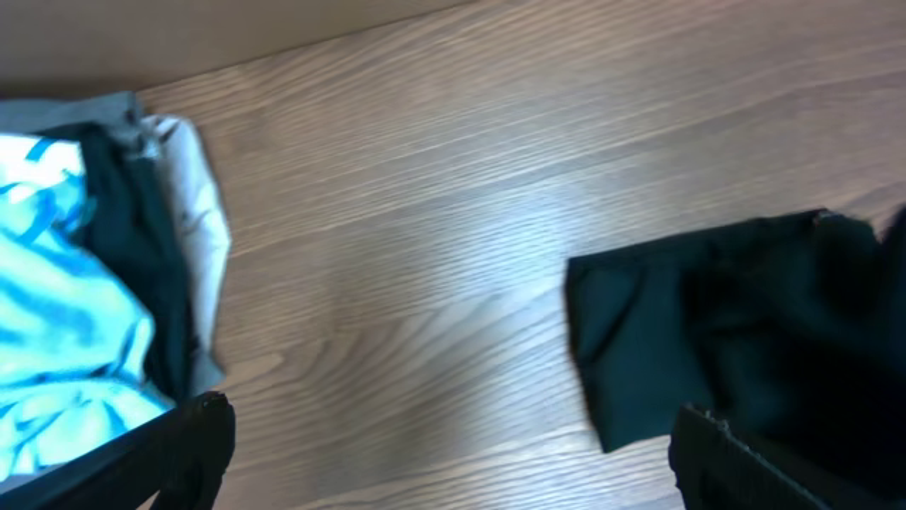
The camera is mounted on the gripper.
The fingertips would draw level with the black garment at (128, 234) after a forward move of 201 mm.
In the left-right direction, the cloth at (77, 327) is displaced from the claw by 210 mm left.
The cloth at (77, 327) has a depth from the camera of 253 mm.
Centering the tool tip on the black garment at (128, 234) calls for a sideways translation of 212 mm left.
